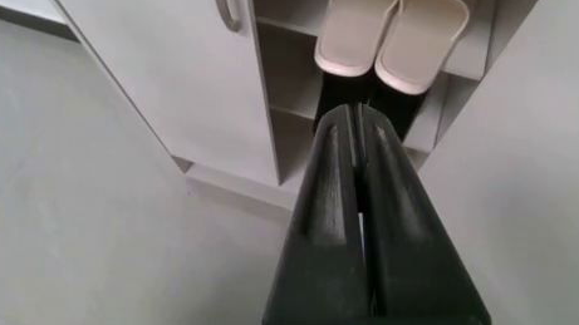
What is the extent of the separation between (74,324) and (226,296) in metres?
0.356

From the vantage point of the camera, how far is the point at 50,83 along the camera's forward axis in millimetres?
1194

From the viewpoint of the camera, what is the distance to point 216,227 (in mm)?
1016

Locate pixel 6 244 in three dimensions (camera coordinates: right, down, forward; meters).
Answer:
(-0.687, 0.197, 1.069)

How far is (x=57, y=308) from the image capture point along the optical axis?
3.361 feet

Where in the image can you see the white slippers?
(389, 23)

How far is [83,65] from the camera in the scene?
1204 mm

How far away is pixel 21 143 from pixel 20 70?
22.9cm

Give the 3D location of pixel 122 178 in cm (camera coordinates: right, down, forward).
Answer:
(-42.0, 3.9, 107.8)

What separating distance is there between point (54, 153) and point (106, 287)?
380 millimetres

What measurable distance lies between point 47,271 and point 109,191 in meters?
0.235

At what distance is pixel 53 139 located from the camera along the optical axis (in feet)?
3.728

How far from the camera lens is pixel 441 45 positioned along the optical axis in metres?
0.487

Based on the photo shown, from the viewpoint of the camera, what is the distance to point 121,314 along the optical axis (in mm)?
1001

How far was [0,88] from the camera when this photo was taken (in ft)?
3.975
